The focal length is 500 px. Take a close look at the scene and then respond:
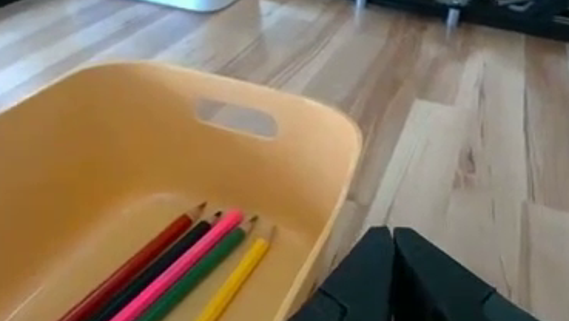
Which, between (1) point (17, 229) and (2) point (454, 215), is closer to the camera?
(1) point (17, 229)

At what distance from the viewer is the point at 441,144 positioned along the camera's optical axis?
347mm

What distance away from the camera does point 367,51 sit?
1.534 ft

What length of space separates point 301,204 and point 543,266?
13.6 centimetres

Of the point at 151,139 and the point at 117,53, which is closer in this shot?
the point at 151,139

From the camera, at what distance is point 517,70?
44.7 centimetres

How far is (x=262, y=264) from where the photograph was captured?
0.25 m

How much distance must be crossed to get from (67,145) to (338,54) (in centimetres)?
27.8

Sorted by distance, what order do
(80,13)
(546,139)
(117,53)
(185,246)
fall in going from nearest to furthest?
(185,246), (546,139), (117,53), (80,13)

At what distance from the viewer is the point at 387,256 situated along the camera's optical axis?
0.09 m

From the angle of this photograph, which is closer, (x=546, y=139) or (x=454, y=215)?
(x=454, y=215)

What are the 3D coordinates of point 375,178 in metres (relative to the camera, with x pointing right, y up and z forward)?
(0.059, -0.011, 0.314)

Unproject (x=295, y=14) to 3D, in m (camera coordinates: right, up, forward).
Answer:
(0.013, 0.155, 0.538)

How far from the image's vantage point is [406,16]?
1.792 feet

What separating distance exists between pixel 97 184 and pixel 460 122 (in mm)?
254

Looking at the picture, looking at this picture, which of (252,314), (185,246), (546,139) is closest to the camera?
(252,314)

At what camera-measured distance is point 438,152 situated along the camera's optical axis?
1.113 ft

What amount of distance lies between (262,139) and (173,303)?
0.281 feet

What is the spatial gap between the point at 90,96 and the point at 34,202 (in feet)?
0.18

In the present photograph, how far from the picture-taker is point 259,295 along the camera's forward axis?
23.6 centimetres

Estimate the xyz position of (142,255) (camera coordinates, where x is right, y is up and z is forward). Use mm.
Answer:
(-66, -45, 247)

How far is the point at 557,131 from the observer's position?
1.190 ft

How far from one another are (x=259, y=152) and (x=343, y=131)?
5.1 cm
